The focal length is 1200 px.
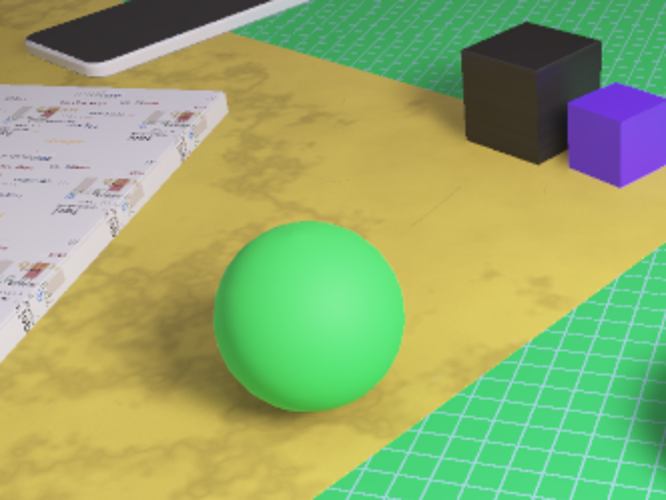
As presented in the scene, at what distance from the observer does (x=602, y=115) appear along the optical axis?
1.521ft

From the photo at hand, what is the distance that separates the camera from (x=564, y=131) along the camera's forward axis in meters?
0.500

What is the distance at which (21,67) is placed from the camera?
66.2cm

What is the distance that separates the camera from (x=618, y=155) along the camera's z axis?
0.464 m

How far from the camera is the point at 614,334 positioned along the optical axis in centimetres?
38.4

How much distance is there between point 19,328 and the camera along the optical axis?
1.384ft

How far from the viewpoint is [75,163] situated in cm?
52.1

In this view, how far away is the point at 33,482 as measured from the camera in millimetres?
354

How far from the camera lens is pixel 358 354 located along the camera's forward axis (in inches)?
13.32
